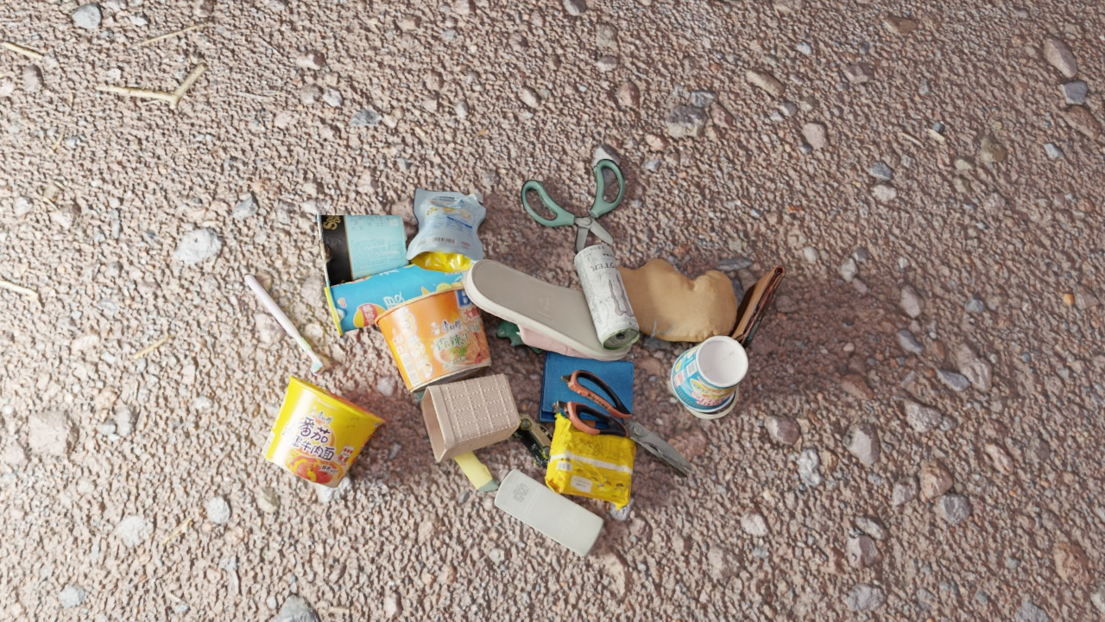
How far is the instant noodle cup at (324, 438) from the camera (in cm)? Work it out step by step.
Opposite edges: (289, 378), (383, 422)
Actual size parallel to the image plane ≈ 13.9 cm
Size in the image = √((383 − 289)² + (422 − 378)²) = 104 px
Focal length ≈ 790 px
Distance = focal length × actual size / size in the image = 790 × 13.9 / 104 = 105.6 cm
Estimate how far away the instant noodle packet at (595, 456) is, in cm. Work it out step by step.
Opposite edges: (549, 452), (632, 473)
Actual size parallel to the image plane ≈ 11.7 cm
Size in the image = √((632 − 549)² + (473 − 452)²) = 86 px
Distance = focal length × actual size / size in the image = 790 × 11.7 / 86 = 107.5 cm
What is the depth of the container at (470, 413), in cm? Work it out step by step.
Opposite edges: (425, 426), (514, 401)
Actual size parallel to the image plane ≈ 12.6 cm
Size in the image = √((514 − 425)² + (426 − 401)²) = 92 px
Distance = focal length × actual size / size in the image = 790 × 12.6 / 92 = 108.2 cm
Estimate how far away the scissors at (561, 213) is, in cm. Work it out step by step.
Opposite edges: (520, 193), (624, 193)
Actual size parallel to the image plane ≈ 16.2 cm
Size in the image = 624 − 520 = 104 px
Distance = focal length × actual size / size in the image = 790 × 16.2 / 104 = 123.1 cm
